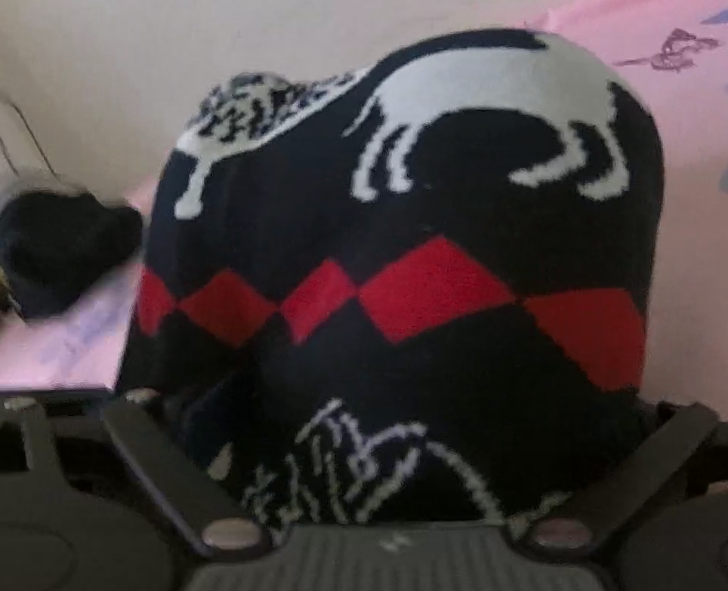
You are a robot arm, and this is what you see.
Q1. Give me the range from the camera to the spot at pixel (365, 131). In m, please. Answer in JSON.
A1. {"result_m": 0.097}

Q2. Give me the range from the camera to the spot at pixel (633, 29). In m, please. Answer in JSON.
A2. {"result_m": 0.309}

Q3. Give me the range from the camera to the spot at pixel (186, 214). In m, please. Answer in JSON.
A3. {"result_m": 0.121}

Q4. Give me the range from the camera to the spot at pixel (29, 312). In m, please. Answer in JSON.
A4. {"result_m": 0.550}

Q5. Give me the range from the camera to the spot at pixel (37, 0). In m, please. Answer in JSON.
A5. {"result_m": 0.570}

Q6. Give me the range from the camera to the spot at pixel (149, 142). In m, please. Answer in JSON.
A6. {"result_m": 0.683}

